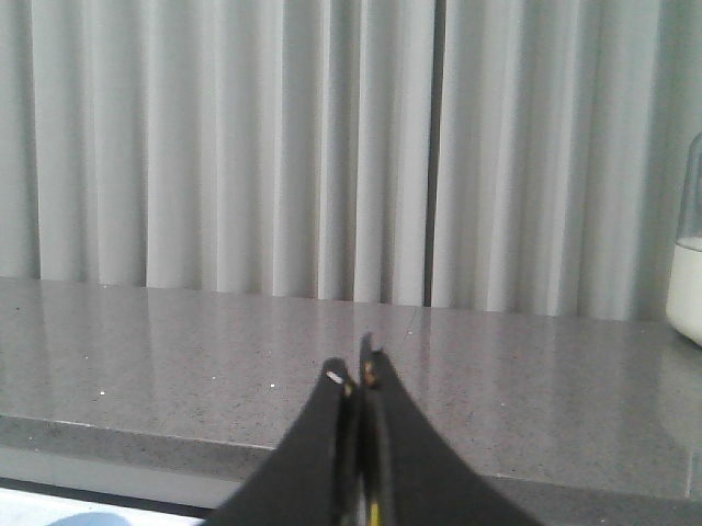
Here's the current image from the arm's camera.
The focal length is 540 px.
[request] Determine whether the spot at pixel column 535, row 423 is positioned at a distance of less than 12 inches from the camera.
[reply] Nope.
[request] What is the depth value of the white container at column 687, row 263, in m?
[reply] Close to 0.934 meters.
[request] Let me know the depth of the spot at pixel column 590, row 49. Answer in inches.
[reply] Around 40.3 inches.
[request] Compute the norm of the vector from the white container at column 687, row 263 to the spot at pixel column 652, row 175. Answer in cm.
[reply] It comes to 19.5 centimeters.
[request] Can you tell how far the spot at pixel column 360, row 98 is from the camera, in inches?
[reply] The camera is 44.2 inches from the spot at pixel column 360, row 98.
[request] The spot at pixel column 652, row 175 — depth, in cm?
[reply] About 103.9 centimeters from the camera.
